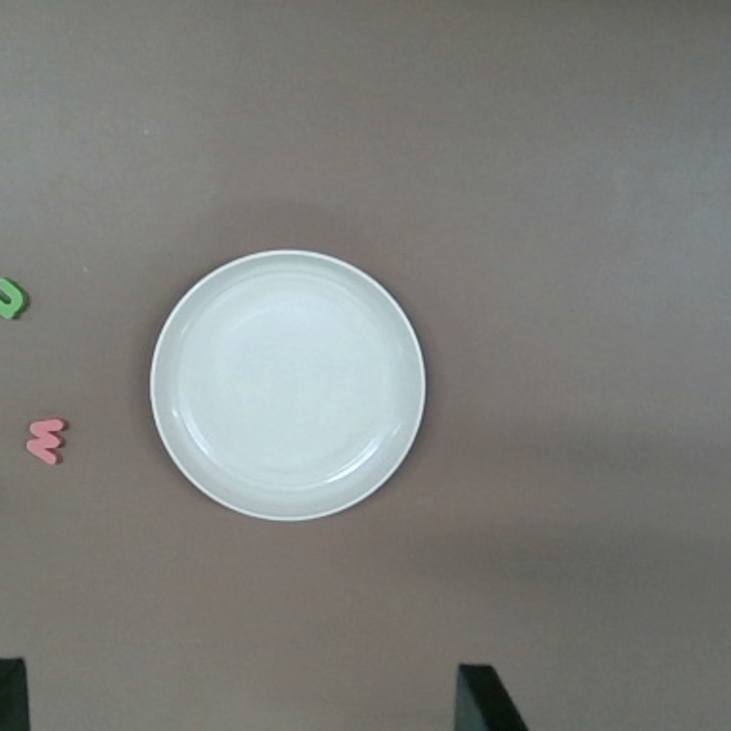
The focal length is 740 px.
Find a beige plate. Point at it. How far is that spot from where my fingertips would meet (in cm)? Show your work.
Where the fingertips would meet: at (248, 680), depth ≈ 16.4 cm
Beige plate: at (287, 386), depth ≈ 55.0 cm
Ahead = object depth − fingertip depth = 55.0 − 16.4 = 38.6 cm
Right of the fingertips ≈ 0.4 cm
Down from the fingertips ≈ -8.0 cm
Straight-line distance = √(ahead² + right² + down²) = √(38.6² + 0.4² + (-8.0)²) = 39.4 cm
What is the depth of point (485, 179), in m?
0.522
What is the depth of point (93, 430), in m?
0.563
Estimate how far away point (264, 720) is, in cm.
61.1
